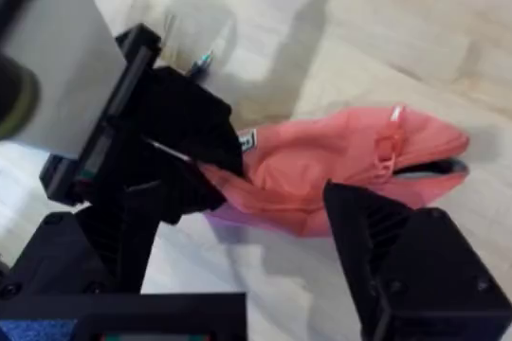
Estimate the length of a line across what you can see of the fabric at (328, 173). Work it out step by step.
Actual span ≈ 17.2 cm
Edges: (224, 195), (467, 144)
Span in pixels = √((467 - 224)² + (195 - 144)²) = 248 px
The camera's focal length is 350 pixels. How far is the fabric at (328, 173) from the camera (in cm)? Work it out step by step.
Distance from the camera = focal length · actual span / span in pixels = 350 · 17.2 / 248 = 24.3 cm
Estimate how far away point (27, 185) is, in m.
0.38
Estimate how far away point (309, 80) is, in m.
0.31
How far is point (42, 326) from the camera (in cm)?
9.6
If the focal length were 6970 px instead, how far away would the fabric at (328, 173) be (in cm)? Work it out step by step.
Distance from the camera = focal length · actual span / span in pixels = 6970 · 17.2 / 248 = 483.4 cm
